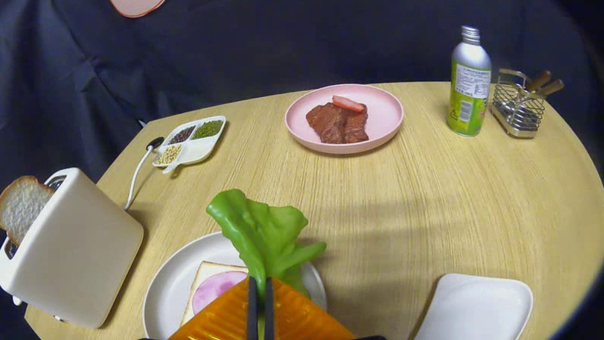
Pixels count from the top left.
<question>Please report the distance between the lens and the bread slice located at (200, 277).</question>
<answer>22.9 cm</answer>
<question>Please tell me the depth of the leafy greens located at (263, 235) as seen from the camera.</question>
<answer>15.8 cm</answer>
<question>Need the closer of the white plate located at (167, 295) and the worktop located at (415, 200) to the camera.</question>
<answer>the white plate</answer>
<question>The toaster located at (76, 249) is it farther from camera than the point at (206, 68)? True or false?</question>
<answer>false</answer>
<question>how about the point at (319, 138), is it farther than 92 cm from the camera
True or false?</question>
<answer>false</answer>
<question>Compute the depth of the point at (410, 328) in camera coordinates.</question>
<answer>17.2 cm</answer>
